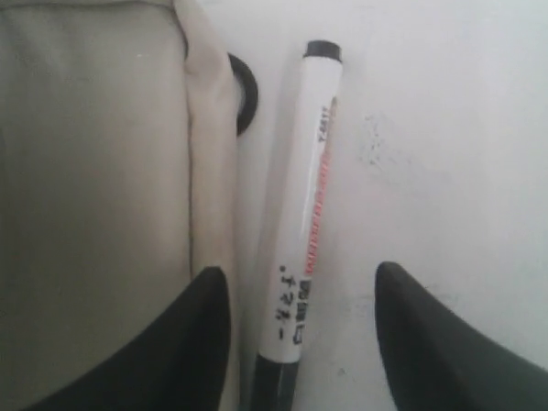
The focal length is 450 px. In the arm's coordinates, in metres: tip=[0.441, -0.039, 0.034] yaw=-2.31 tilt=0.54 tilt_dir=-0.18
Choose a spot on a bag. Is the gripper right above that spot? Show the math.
Bag: pixel (121, 103)
Where the gripper would land: (321, 292)
Error right in the picture ≈ -0.060 m
Error up in the picture ≈ 0.060 m
Picture right, in the arm's axes = (cos(yaw), sin(yaw)) = (cos(-2.31), sin(-2.31)) = (-0.674, -0.739)
Picture up, in the arm's axes = (-sin(yaw), cos(yaw)) = (0.739, -0.674)
Move = error right × picture right + error up × picture up = -0.060 × (-0.674, -0.739) + 0.060 × (0.739, -0.674) = (0.085, 0.004) m
New position = tip + move = (0.441, -0.039) + (0.085, 0.004) = (0.526, -0.035) m
Distance to move = √(0.085² + 0.004²) = 0.085 m
Lined up (within 0.02 m)? 0.085 ≥ 0.02, so no
